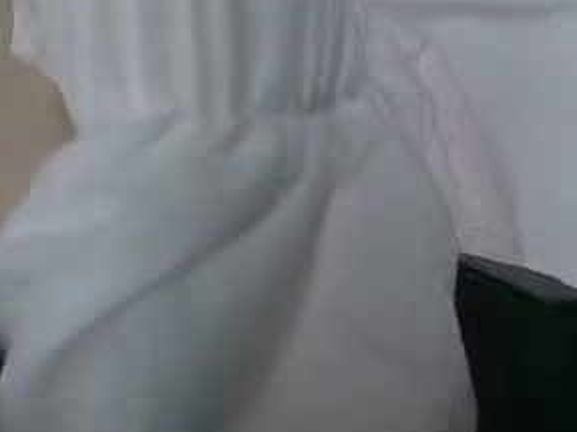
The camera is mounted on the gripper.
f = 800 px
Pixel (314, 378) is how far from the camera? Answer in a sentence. The distance from the camera to pixel (314, 378) is 0.072 metres.
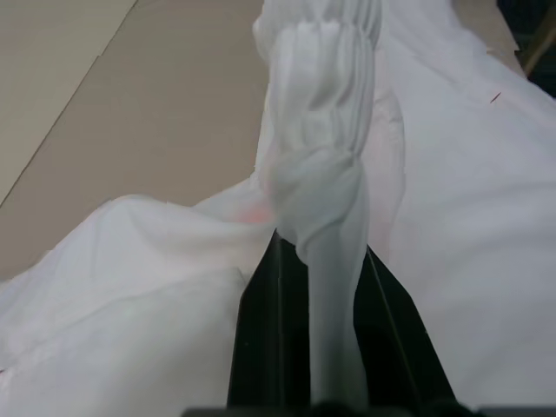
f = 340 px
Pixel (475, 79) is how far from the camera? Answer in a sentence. The distance from the camera to pixel (475, 79) is 0.245 metres.
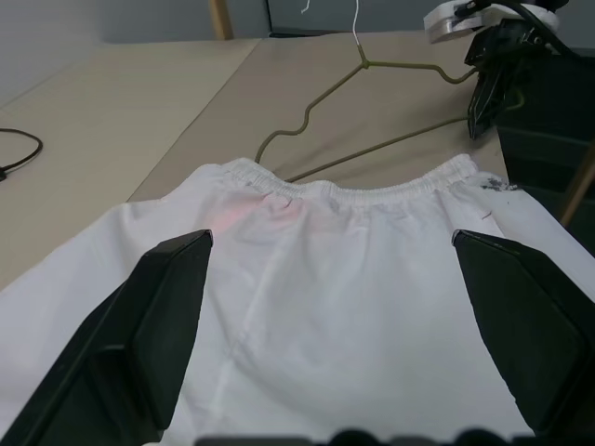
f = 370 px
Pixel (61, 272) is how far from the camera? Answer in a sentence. The distance from the camera to pixel (61, 272) is 0.290 metres.
